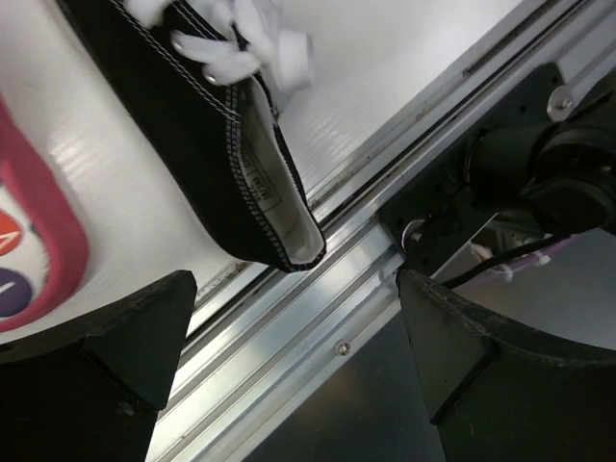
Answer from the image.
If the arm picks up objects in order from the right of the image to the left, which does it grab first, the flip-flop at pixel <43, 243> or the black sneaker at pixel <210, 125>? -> the black sneaker
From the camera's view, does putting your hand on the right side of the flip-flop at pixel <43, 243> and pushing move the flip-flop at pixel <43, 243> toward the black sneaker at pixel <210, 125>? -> no
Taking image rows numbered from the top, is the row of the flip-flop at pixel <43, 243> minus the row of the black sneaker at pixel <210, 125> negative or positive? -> positive
